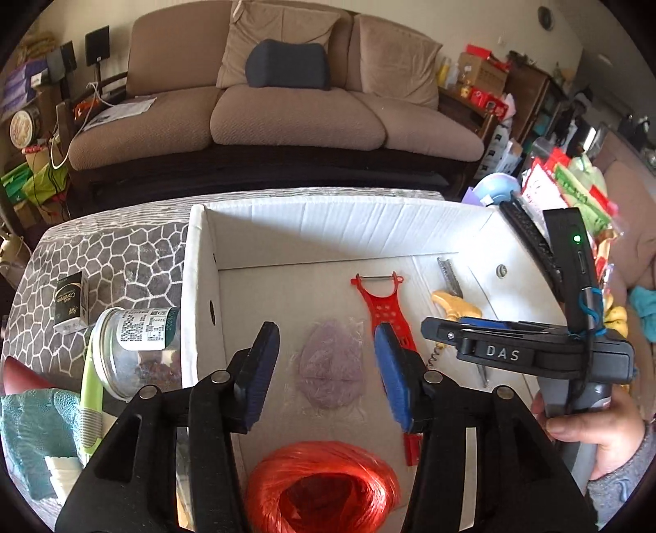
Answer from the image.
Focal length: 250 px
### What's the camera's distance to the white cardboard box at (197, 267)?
16.0 centimeters

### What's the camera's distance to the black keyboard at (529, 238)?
27.7 centimeters

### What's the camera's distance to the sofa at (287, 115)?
72.5 centimeters

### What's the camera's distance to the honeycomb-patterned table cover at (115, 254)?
26.6 centimeters

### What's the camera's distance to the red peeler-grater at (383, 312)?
28.3 centimeters

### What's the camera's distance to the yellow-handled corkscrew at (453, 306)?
29.0 centimeters

